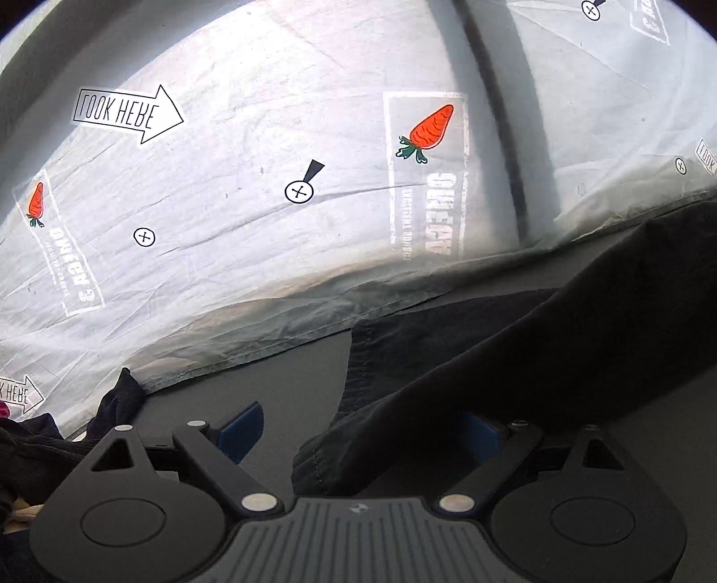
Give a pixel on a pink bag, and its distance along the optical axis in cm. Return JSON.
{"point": null, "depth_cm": null}
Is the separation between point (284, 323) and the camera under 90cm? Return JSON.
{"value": true}
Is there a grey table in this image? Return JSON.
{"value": true}
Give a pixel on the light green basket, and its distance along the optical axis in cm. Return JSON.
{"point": null, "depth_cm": null}
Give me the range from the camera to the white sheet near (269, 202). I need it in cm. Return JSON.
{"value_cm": 31.8}
